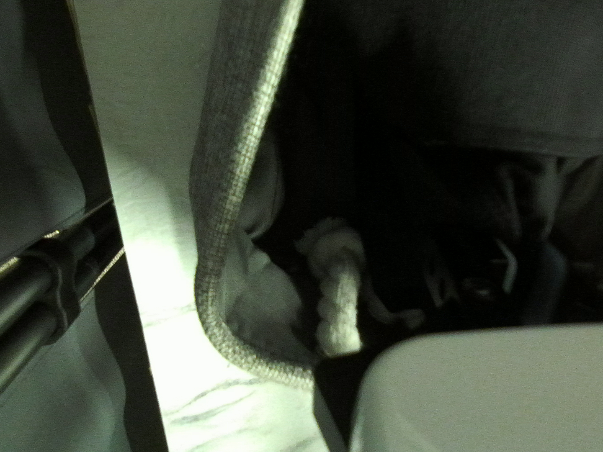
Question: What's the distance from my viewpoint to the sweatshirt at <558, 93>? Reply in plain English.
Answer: The sweatshirt at <558, 93> lies at roughly 13.6cm from the camera.

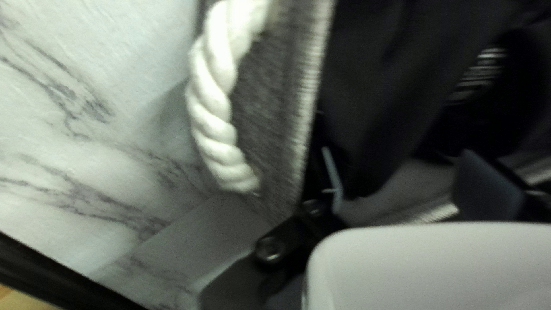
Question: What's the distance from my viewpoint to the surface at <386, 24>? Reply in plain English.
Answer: The surface at <386, 24> lies at roughly 13.0cm from the camera.

